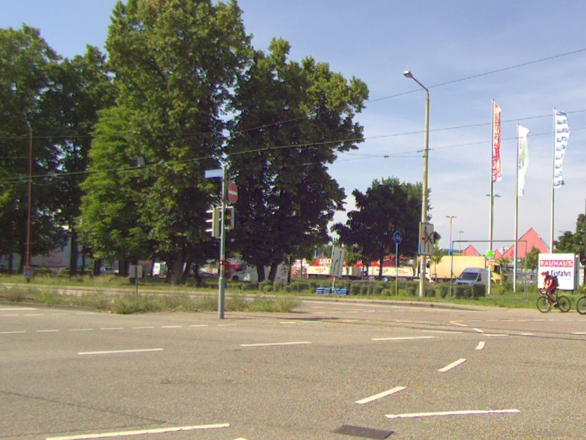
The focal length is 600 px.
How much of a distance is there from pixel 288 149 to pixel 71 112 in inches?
995

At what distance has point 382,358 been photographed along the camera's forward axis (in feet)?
30.8

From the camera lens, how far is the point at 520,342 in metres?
11.5

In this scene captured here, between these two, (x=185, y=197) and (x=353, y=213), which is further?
(x=353, y=213)

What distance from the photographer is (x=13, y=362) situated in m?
9.35

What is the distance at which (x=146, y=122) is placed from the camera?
44026mm

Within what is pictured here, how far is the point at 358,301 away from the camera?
2520 centimetres

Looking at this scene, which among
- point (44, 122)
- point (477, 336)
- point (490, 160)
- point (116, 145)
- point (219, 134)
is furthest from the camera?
point (44, 122)

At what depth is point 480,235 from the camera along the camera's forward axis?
3054 centimetres

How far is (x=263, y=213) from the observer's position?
47.4m

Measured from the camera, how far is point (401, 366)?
869 cm

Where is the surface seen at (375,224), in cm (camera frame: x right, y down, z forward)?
(736, 40, 5284)

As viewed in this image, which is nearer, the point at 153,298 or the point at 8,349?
the point at 8,349

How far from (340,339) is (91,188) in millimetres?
38567

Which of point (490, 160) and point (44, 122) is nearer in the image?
point (490, 160)

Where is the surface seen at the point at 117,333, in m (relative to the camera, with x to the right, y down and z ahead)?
(-3.66, 2.31, 13.09)

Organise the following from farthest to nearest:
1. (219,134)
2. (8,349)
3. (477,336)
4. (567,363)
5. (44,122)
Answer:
(44,122), (219,134), (477,336), (8,349), (567,363)

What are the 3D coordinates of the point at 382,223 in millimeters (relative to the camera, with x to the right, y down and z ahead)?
(7887, 256, 52012)

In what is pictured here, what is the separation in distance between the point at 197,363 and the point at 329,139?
39470mm

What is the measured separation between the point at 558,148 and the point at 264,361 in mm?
33356

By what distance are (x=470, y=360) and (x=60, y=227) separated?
190 feet

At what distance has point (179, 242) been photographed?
46.1 metres

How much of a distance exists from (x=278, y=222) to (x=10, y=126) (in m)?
31.3
